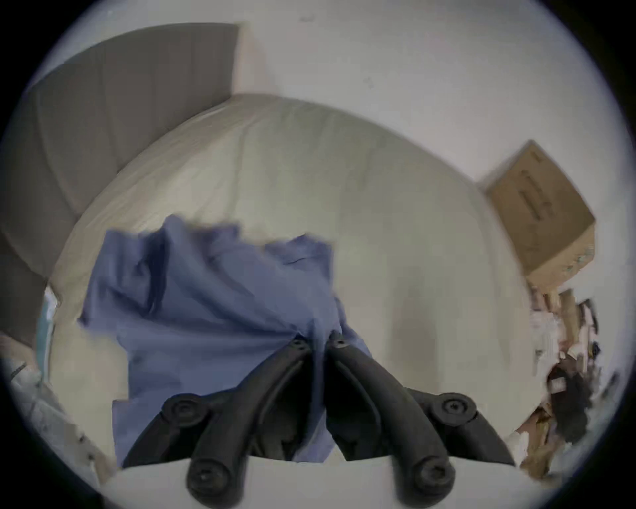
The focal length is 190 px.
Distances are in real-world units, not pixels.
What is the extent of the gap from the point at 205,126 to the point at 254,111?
7.87 inches

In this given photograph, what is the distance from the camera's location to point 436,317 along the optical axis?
278 mm

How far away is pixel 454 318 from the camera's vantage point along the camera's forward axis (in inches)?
11.31

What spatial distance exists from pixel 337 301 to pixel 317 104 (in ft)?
2.775

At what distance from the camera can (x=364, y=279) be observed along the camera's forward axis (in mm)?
278

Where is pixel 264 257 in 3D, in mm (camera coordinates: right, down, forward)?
(-70, 3, 239)

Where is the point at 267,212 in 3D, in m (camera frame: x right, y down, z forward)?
(-0.082, -0.069, 0.294)

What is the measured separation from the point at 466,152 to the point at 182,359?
1.260 metres

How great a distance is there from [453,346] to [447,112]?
93.5 cm

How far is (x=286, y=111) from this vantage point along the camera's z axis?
56.5 centimetres

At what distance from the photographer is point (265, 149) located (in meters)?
0.390

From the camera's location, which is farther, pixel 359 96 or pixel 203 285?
pixel 359 96

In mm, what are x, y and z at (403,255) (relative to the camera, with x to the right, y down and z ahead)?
(156, 0, 324)

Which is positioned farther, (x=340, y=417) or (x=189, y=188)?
(x=189, y=188)

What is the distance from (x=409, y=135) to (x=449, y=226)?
576mm

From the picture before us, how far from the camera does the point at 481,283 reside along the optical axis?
1.181ft

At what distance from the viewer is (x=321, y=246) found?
0.280 m

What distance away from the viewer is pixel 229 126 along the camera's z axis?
0.431 metres

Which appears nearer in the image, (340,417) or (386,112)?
(340,417)

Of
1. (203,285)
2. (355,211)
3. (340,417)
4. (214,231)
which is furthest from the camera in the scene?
(355,211)

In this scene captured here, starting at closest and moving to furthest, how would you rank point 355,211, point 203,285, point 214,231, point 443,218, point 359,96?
point 203,285 < point 214,231 < point 355,211 < point 443,218 < point 359,96

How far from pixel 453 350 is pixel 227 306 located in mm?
369

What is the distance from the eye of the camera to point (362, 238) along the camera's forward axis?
0.318 meters
